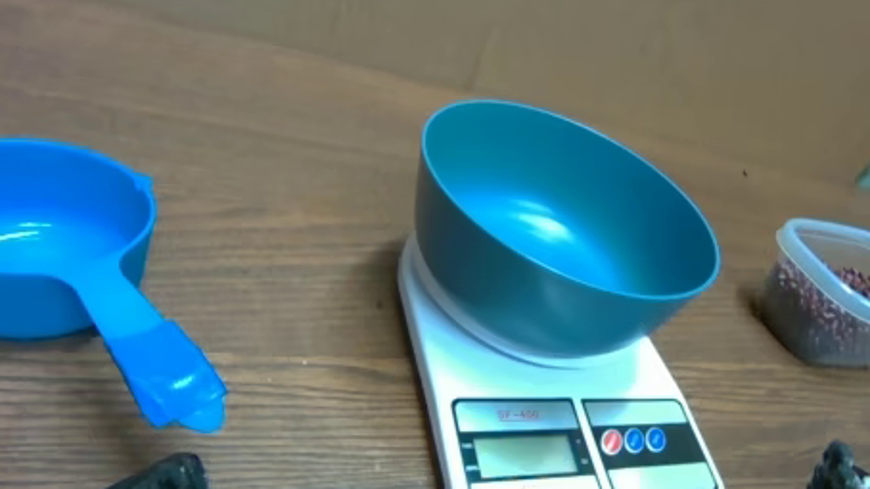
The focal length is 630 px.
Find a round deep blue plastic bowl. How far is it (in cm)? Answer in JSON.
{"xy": [566, 240], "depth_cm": 40.4}
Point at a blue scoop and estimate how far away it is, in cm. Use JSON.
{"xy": [29, 211], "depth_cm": 28.5}
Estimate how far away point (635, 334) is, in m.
0.300
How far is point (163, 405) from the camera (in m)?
0.208
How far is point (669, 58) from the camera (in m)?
0.714
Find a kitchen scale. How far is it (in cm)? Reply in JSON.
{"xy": [570, 443], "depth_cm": 30.3}
